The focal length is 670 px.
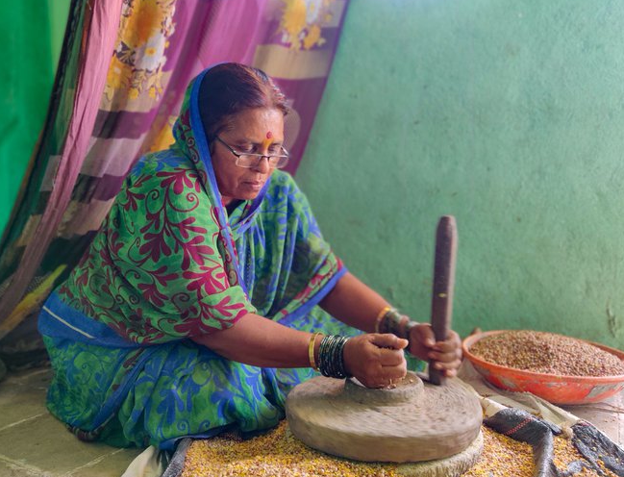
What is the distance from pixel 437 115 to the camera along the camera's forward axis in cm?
308

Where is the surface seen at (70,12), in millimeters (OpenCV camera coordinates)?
(-719, -674, 2004)

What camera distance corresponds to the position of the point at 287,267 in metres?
2.30

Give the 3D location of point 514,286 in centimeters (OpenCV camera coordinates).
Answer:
(93, 22, 304)

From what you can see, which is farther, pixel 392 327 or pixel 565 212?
pixel 565 212

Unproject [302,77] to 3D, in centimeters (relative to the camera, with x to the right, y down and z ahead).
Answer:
(-4, -75, 313)

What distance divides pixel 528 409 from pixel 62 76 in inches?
74.2

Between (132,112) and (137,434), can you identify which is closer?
(137,434)

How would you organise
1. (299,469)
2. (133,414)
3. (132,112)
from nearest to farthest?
(299,469)
(133,414)
(132,112)

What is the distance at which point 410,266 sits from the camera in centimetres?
321

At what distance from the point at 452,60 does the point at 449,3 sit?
0.25 m

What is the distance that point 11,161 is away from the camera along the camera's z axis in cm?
291

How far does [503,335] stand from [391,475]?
130cm

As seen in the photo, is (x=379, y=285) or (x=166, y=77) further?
(x=379, y=285)

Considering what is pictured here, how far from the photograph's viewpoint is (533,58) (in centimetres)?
289

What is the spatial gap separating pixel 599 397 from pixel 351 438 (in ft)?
4.09

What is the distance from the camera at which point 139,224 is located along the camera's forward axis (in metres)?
1.90

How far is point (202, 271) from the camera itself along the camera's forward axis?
182 cm

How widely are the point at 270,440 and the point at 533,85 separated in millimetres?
1941

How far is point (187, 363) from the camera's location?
1.93m

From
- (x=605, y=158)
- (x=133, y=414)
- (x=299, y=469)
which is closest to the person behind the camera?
(x=299, y=469)

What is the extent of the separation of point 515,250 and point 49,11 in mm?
2247

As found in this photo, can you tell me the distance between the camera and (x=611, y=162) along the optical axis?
285cm
